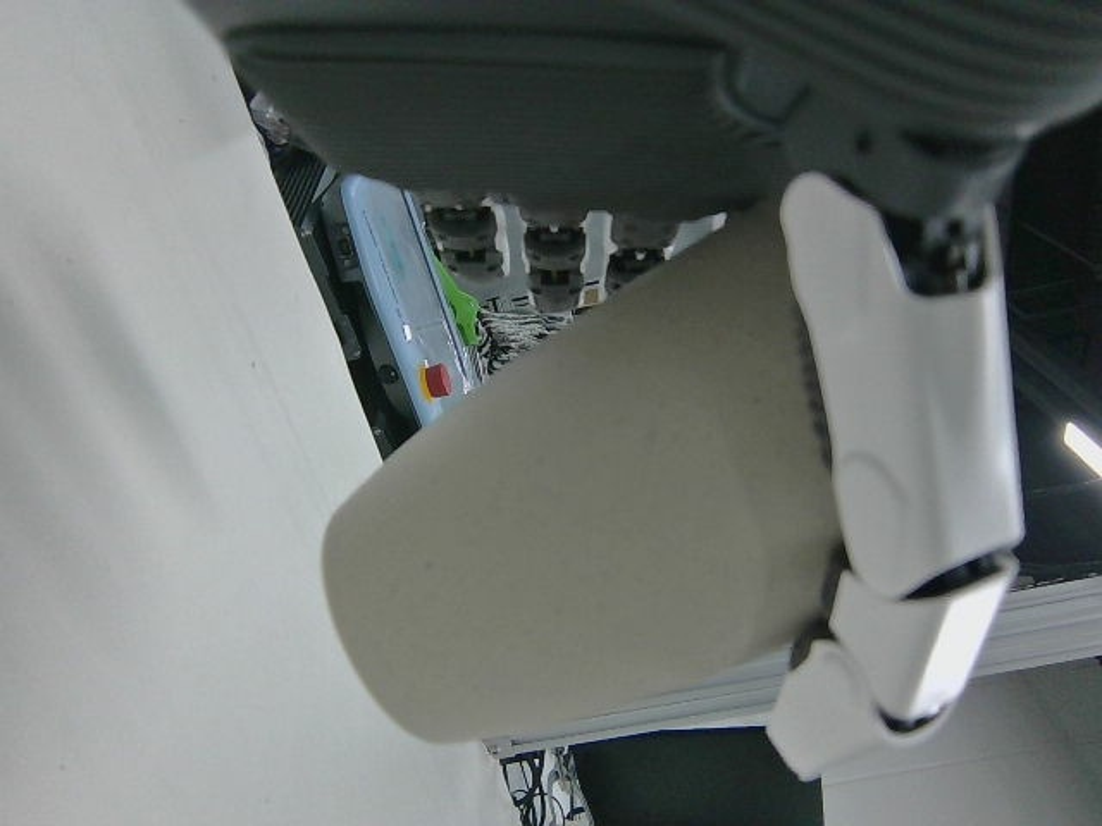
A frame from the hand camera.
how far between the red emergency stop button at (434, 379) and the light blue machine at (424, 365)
0.7 inches
